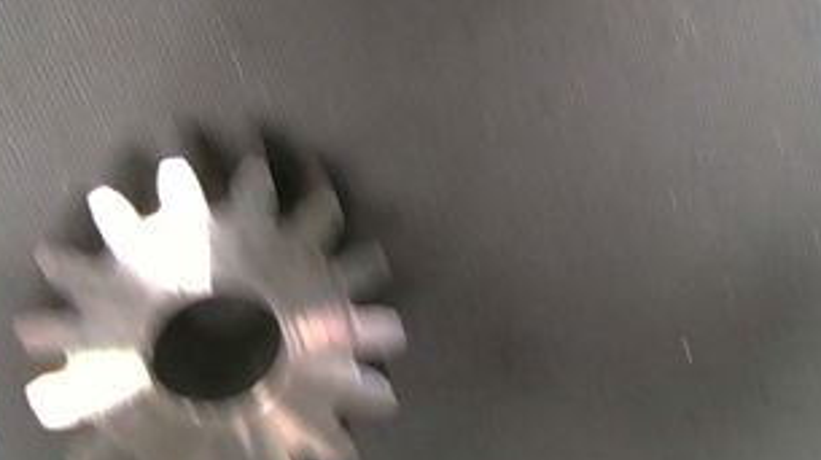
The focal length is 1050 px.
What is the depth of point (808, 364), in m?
0.155
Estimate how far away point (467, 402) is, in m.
0.145
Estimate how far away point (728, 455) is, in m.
0.156
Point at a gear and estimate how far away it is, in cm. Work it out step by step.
Pixel: (211, 342)
Opposite edges: (65, 362), (392, 310)
Span in the image = √((392 - 65)² + (362 - 310)²) = 331 px
Physical span ≈ 4.3 cm
Distance from the camera = focal length · physical span / span in the image = 1050 · 4.3 / 331 = 13.6 cm
